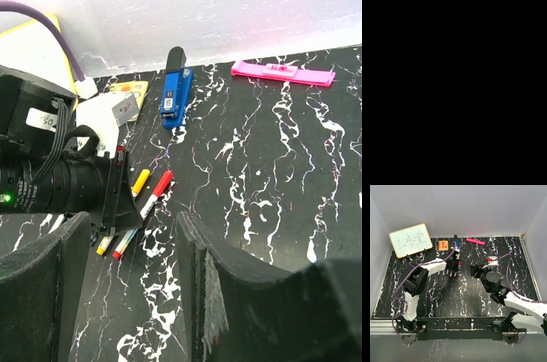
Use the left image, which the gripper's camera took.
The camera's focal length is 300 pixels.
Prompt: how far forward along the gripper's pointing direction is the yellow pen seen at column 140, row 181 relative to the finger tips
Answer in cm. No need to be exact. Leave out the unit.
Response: 20

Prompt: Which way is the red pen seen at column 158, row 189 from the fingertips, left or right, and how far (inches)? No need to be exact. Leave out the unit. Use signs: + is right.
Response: 1

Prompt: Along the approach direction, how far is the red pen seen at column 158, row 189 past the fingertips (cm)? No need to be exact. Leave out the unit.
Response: 18

